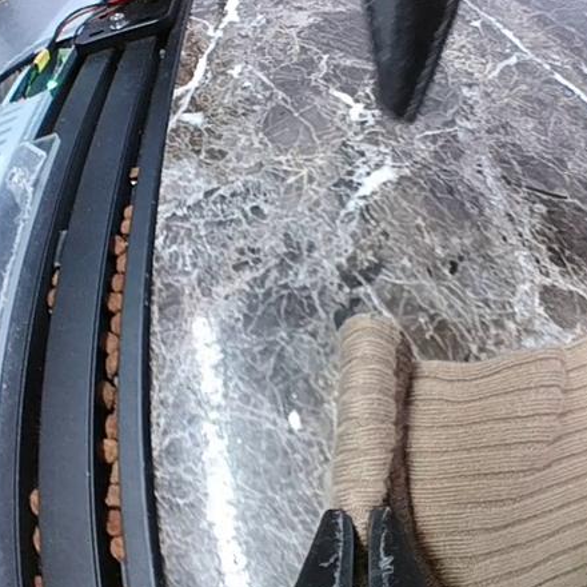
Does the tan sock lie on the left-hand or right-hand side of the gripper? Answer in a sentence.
That's right.
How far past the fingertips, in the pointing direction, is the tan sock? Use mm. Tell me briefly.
14 millimetres more.
